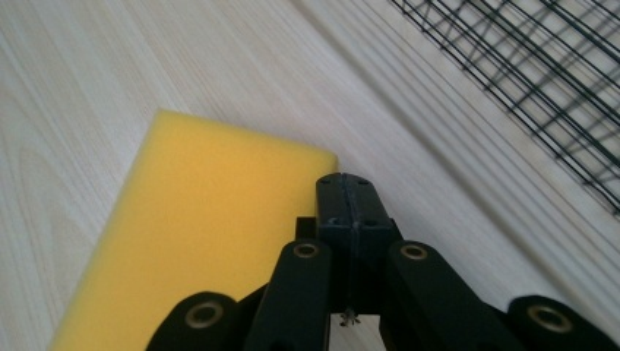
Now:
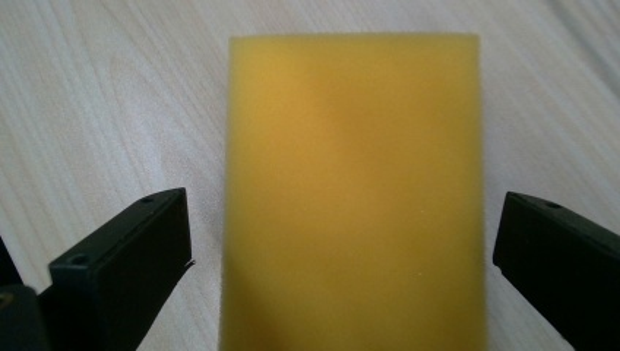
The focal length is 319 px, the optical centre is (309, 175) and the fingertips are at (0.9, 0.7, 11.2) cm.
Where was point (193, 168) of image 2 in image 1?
[80, 234]
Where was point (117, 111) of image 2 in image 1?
[23, 191]
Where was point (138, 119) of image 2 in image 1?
[39, 196]
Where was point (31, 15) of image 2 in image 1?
out of view
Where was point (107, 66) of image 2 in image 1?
[18, 154]
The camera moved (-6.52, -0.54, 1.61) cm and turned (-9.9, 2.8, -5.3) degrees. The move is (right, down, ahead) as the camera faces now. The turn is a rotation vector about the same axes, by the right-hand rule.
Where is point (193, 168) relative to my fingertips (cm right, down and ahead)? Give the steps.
Same point in image 1: (80, 234)
Lens distortion: small
Without the rotation = (80, 234) rotated by (9.9, -2.8, 5.3) degrees = (56, 157)
Disparity in x = 56 - 193 = -137 px
Pixels from centre = 56 - 309 = -253 px
Depth = (focal length * move right - pixels from centre * move ahead) / disparity = (319 * (-6.52) - (-253) * 1.61) / (-137) = (-2079.88 - (-407.33)) / (-137) = -1672.55 / (-137) = 12.2 cm
Right of the camera = (x - centre x) * depth / focal length = (193 - 309) * 12.2 / 319 = -4.4 cm
Down from the camera = (y - centre y) * depth / focal length = (168 - 175) * 12.2 / 319 = -0.3 cm
From the fingertips = (right, down, depth) - fingertips = (-4.4, -0.3, 12.2) - (0.9, 0.7, 11.2) = (-5.3, -1.0, 1.0) cm
Would closing now pinch that exact spot? no
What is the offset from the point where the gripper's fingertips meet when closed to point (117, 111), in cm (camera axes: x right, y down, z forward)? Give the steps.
Same point in image 1: (23, 191)
Lens distortion: small
Without the rotation = (23, 191) rotated by (9.9, -2.8, 5.3) degrees = (-8, 106)
Disparity in x = -8 - 117 = -125 px
Pixels from centre = -8 - 309 = -317 px
Depth = (focal length * move right - pixels from centre * move ahead) / disparity = (319 * (-6.52) - (-317) * 1.61) / (-125) = (-2079.88 - (-510.37)) / (-125) = -1569.51 / (-125) = 12.6 cm
Right of the camera = (x - centre x) * depth / focal length = (117 - 309) * 12.6 / 319 = -7.6 cm
Down from the camera = (y - centre y) * depth / focal length = (111 - 175) * 12.6 / 319 = -2.5 cm
From the fingertips = (right, down, depth) - fingertips = (-7.6, -2.5, 12.6) - (0.9, 0.7, 11.2) = (-8.5, -3.2, 1.4) cm
Would closing now pinch that exact spot? no
